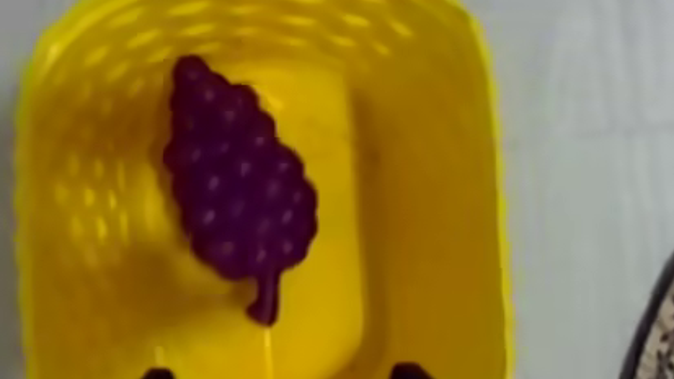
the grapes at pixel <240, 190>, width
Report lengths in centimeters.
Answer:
6.2 centimeters
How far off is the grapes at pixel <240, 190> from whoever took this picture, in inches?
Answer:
11.5 inches
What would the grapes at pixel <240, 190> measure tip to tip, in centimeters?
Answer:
12.3 centimeters
